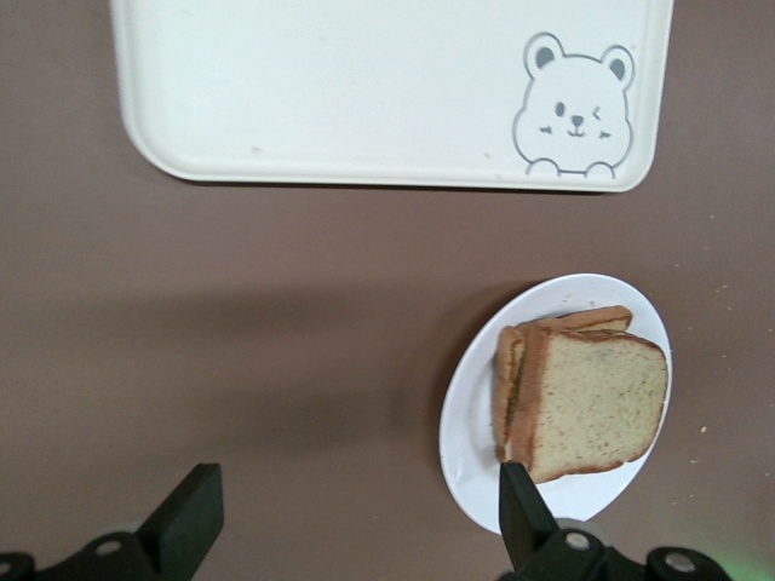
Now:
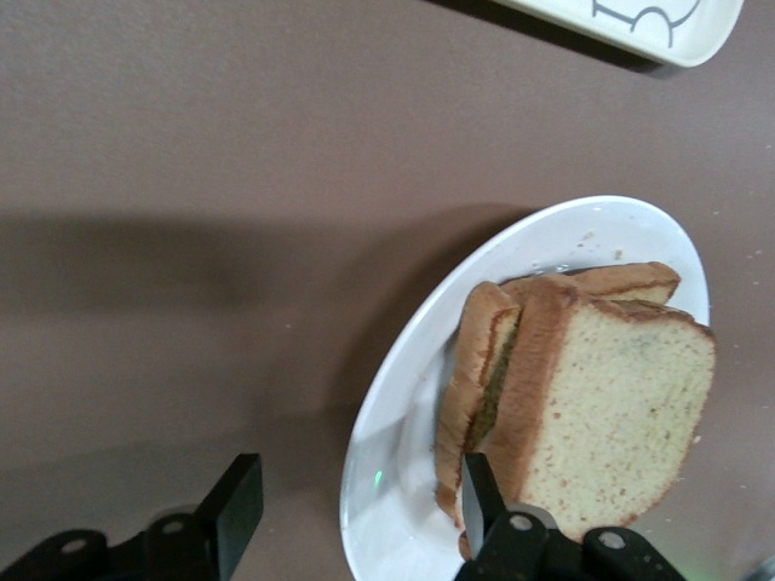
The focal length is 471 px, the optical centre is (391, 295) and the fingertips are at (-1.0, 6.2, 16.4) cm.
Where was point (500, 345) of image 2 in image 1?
[518, 358]
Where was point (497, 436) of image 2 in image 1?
[519, 407]
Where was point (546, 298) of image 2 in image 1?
[536, 332]
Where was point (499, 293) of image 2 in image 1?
[514, 331]
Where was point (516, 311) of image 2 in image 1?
[523, 340]
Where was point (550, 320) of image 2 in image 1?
[538, 343]
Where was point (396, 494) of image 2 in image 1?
[471, 447]
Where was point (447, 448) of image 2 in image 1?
[497, 420]
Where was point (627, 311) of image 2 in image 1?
[586, 336]
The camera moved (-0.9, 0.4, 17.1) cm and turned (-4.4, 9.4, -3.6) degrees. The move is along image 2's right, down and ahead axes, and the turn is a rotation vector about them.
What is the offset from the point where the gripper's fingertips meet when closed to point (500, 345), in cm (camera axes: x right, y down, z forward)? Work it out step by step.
Match in image 1: (518, 358)
Lens distortion: small
With the camera's turn undone = (518, 358) rotated by (4.4, -9.4, 3.6) degrees = (434, 325)
Parallax in x = 434 − 500 = -66 px
Pixels from centre = 434 − 391 = 43 px
Depth = (focal length × move right − pixels from centre × move ahead) ÷ parallax = (471 × (-0.9) − 43 × 17.1) ÷ (-66) = (-423.9 − 735.3) ÷ (-66) = -1159.2 ÷ (-66) = 17.6 cm
Right of the camera = (x − centre x) × depth ÷ focal length = (500 − 391) × 17.6 ÷ 471 = 4.1 cm
Down from the camera = (y − centre y) × depth ÷ focal length = (345 − 295) × 17.6 ÷ 471 = 1.9 cm
From the fingertips = (right, down, depth) − fingertips = (4.1, 1.9, 17.6) − (-1.0, 6.2, 16.4) = (5.1, -4.3, 1.2) cm
Between the fingers? no
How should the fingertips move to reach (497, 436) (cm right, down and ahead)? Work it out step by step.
Match in image 1: (519, 407)
Lens distortion: small
With the camera's turn undone = (519, 407) rotated by (4.4, -9.4, 3.6) degrees = (432, 372)
Parallax in x = 432 − 497 = -65 px
Pixels from centre = 432 − 391 = 41 px
Depth = (focal length × move right − pixels from centre × move ahead) ÷ parallax = (471 × (-0.9) − 41 × 17.1) ÷ (-65) = (-423.9 − 701.1) ÷ (-65) = -1125 ÷ (-65) = 17.3 cm
Right of the camera = (x − centre x) × depth ÷ focal length = (497 − 391) × 17.3 ÷ 471 = 3.9 cm
Down from the camera = (y − centre y) × depth ÷ focal length = (436 − 295) × 17.3 ÷ 471 = 5.2 cm
From the fingertips = (right, down, depth) − fingertips = (3.9, 5.2, 17.3) − (-1.0, 6.2, 16.4) = (4.9, -1.0, 0.9) cm
Between the fingers? maybe
